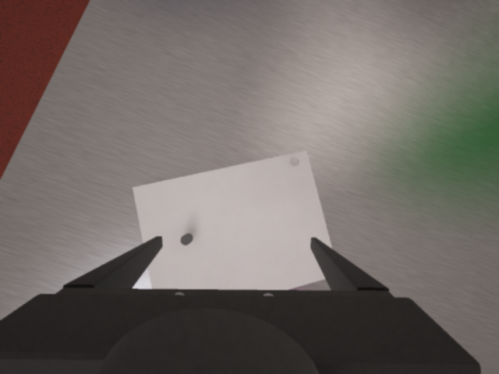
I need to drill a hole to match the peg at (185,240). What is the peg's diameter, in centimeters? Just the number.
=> 1.2
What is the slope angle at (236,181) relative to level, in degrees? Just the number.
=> 0
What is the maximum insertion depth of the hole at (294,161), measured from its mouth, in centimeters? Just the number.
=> 0.4
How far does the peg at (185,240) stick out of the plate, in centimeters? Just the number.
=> 1.3
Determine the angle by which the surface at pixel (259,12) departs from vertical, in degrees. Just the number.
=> 90
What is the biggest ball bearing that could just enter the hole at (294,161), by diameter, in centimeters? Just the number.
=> 1.1
